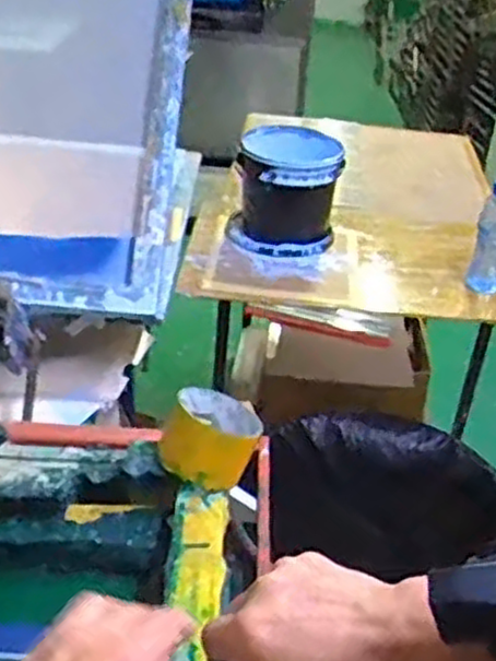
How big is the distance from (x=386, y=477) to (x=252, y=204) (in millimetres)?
599

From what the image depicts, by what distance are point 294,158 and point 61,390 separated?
62.0 centimetres

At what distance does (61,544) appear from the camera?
0.685m

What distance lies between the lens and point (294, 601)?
0.422 metres

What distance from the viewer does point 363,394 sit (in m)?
2.183

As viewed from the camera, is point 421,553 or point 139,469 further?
point 421,553

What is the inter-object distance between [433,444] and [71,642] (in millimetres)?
1228

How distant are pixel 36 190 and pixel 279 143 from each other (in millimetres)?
871

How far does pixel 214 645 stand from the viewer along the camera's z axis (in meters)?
0.440

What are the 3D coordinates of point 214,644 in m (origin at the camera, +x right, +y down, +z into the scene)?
(-0.018, 0.172, 0.440)

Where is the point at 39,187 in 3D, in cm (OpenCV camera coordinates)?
(-54.5, -37.4, 221.2)

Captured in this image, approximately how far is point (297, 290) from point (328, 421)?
0.282 meters

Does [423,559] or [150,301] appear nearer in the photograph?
[150,301]

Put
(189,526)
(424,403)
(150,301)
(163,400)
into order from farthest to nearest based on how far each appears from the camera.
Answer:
(163,400)
(424,403)
(150,301)
(189,526)

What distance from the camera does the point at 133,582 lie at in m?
0.690

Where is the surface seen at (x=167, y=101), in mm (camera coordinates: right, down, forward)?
(-134, -386, 1413)

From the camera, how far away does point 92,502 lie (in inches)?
29.07

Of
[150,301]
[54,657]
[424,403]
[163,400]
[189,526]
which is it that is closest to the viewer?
[54,657]

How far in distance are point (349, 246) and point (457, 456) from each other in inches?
18.52

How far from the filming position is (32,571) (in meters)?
0.689

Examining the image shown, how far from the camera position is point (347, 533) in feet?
4.874

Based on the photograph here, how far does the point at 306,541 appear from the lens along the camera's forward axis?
148.7 centimetres

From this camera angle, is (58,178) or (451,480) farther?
(58,178)
